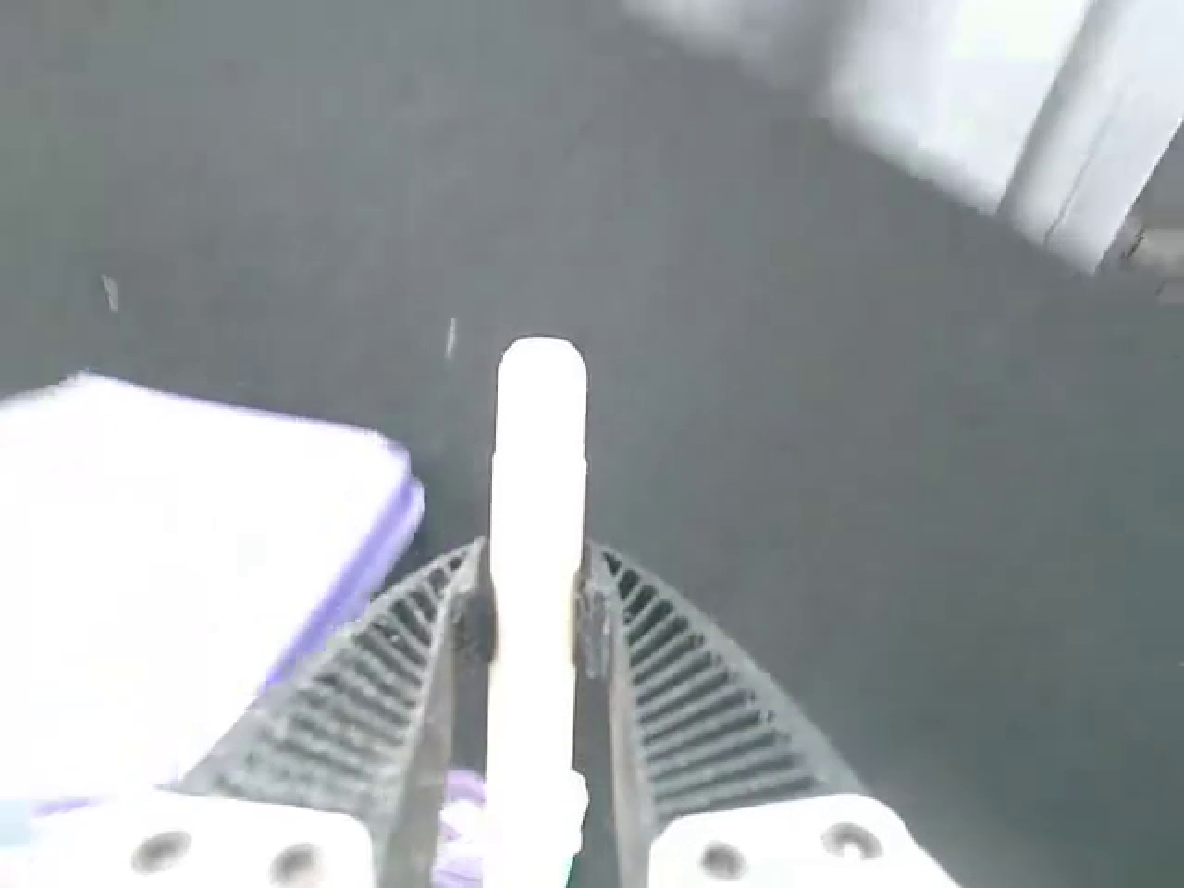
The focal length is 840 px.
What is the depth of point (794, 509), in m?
0.315
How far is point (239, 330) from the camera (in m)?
0.343
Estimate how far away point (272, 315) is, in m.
0.345
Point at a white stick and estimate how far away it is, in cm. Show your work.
Location: (537, 504)
Edges: (498, 612), (572, 614)
Size in the image = √((572 - 498)² + (614 - 612)²) = 74 px
Actual size ≈ 1.2 cm
Depth = focal length · actual size / size in the image = 840 · 1.2 / 74 = 13.6 cm
